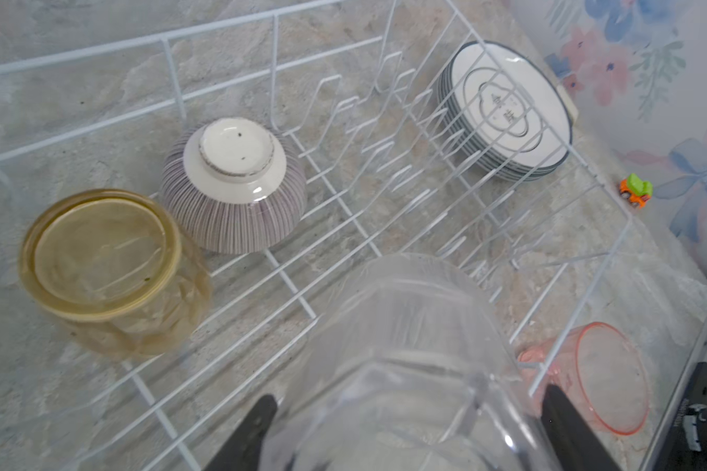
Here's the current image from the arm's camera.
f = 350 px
To get to the upturned yellow tumbler in this view, which way must the upturned ribbed bowl at <234, 184> slide, left or right?

Left

Toward the upturned yellow tumbler, does the upturned ribbed bowl at <234, 184> need to move up or down in the image?

Down

